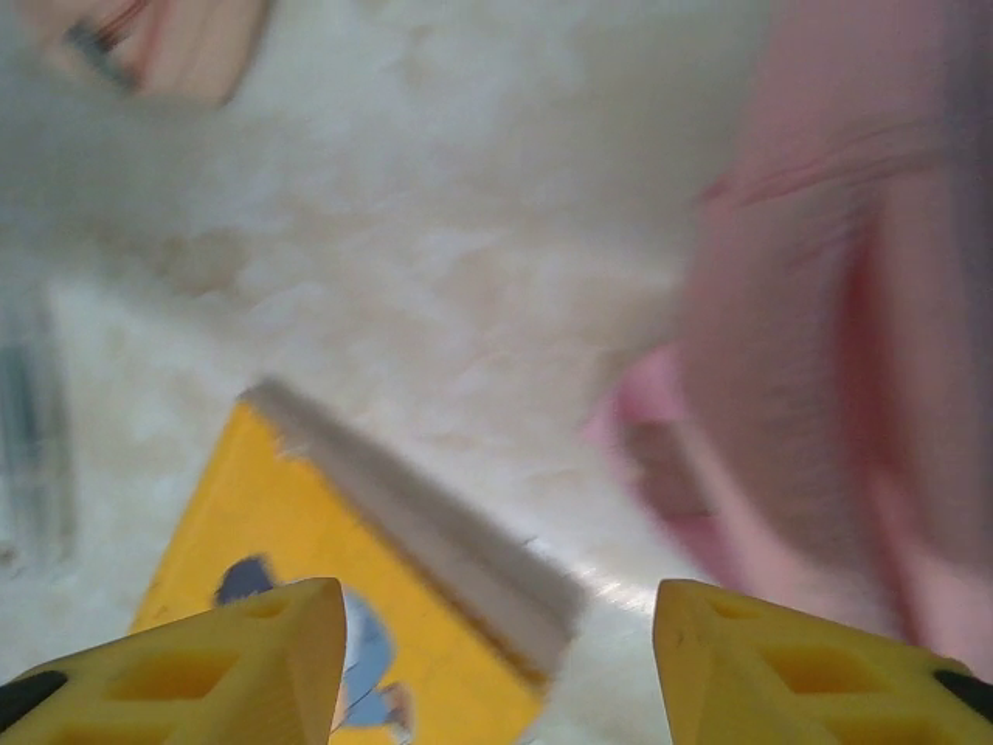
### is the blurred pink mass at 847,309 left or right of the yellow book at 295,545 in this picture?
right

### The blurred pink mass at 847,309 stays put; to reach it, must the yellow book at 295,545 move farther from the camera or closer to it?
closer

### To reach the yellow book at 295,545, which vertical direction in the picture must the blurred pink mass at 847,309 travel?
down

